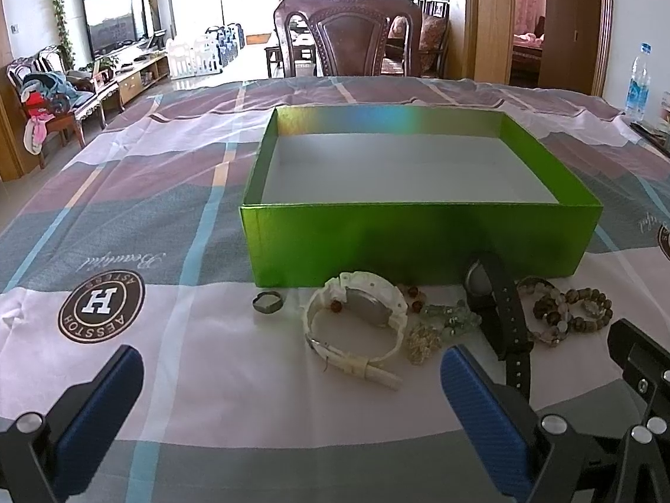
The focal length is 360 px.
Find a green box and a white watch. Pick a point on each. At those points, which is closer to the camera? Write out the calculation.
Green box: at (301, 243), depth ~ 23.9 cm
White watch: at (366, 294), depth ~ 21.6 cm
Depths: 21.6 < 23.9
Answer: white watch
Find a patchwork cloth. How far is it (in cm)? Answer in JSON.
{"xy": [261, 480], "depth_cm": 16.0}
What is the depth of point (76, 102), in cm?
247.4
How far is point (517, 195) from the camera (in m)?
0.339
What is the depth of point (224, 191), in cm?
38.9
